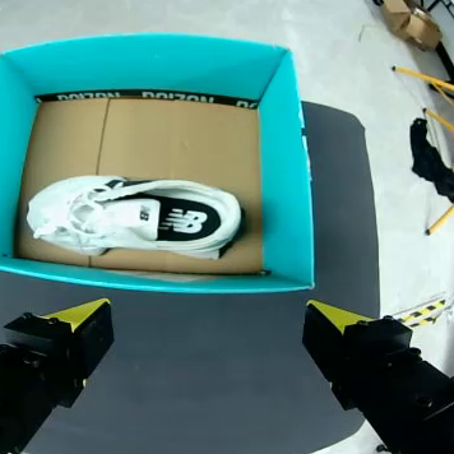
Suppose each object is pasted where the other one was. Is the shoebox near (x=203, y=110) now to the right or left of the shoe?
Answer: left
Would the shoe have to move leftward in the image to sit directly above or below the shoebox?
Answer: no
